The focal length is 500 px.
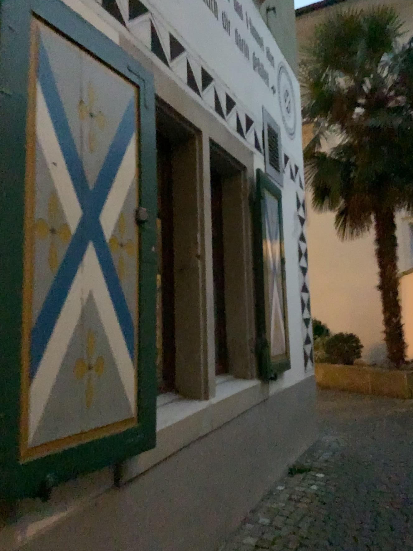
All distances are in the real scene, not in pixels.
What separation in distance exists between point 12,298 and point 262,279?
104 inches

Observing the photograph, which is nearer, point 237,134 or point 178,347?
point 178,347

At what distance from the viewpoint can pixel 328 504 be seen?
3275mm

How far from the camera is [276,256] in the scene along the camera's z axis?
4099 millimetres

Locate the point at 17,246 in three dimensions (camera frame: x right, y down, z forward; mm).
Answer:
(-528, -80, 1388)

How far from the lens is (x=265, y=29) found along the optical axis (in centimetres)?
458

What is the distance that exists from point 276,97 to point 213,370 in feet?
9.06

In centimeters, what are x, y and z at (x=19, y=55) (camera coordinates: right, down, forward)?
(-54, -64, 144)

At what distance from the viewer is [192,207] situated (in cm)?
286

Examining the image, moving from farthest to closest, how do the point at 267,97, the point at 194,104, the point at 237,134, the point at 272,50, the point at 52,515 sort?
the point at 272,50
the point at 267,97
the point at 237,134
the point at 194,104
the point at 52,515

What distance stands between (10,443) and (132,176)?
40.7 inches

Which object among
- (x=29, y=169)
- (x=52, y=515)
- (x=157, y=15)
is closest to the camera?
(x=29, y=169)

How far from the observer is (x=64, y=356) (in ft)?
5.05

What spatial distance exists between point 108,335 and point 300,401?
3.24 m

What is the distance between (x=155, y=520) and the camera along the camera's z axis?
2144 millimetres

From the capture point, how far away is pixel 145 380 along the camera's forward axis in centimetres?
192

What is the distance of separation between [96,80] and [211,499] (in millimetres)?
2141

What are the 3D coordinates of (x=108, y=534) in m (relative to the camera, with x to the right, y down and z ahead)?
(-0.36, 0.94, 1.84)

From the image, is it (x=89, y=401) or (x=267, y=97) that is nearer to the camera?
(x=89, y=401)

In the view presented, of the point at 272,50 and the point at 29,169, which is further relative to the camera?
the point at 272,50

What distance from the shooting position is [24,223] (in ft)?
4.66

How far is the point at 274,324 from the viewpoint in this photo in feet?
13.0

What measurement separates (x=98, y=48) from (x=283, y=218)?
2834 mm
